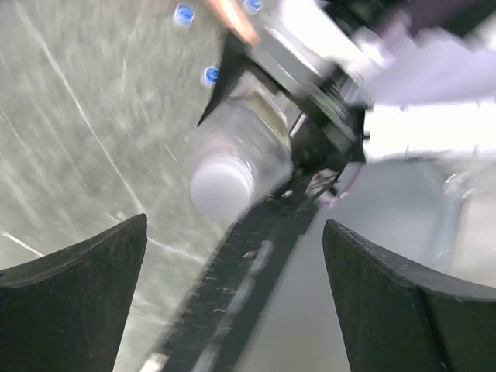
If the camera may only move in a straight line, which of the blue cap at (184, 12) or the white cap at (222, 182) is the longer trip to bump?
the blue cap
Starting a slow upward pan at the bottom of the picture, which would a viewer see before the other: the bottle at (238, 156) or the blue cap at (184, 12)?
the bottle
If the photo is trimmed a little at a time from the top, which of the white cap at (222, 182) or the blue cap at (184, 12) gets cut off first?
the blue cap
